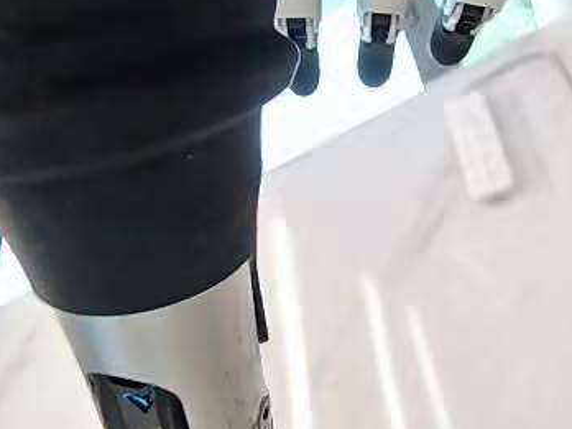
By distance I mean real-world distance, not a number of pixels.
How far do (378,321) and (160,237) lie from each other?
0.770m

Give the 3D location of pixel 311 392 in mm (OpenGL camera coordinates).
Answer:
(42, -286, -808)

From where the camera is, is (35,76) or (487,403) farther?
(487,403)

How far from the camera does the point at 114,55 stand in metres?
0.052

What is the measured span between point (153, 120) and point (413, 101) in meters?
0.936

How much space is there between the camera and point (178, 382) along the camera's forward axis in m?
0.071

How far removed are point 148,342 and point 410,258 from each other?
774mm

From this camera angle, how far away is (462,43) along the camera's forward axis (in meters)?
0.160

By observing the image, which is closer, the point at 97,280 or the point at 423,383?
the point at 97,280

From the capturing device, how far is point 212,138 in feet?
0.199

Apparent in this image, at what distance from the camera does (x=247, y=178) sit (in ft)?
0.227

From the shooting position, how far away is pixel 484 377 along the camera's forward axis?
2.237ft

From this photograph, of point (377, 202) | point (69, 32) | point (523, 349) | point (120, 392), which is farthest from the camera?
point (377, 202)

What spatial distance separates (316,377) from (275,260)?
0.238m

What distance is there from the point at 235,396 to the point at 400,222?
2.607 feet

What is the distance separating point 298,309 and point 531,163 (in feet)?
1.515

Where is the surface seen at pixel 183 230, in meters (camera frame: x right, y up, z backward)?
(-0.013, -0.002, -0.062)

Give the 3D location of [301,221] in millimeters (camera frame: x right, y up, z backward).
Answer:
(31, -13, -963)

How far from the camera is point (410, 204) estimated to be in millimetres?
846

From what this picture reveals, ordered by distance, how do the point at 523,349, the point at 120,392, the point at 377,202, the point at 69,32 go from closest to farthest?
the point at 69,32
the point at 120,392
the point at 523,349
the point at 377,202

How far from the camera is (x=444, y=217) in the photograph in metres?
0.800

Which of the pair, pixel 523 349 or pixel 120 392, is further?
pixel 523 349

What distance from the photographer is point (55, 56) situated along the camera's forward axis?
0.165 feet
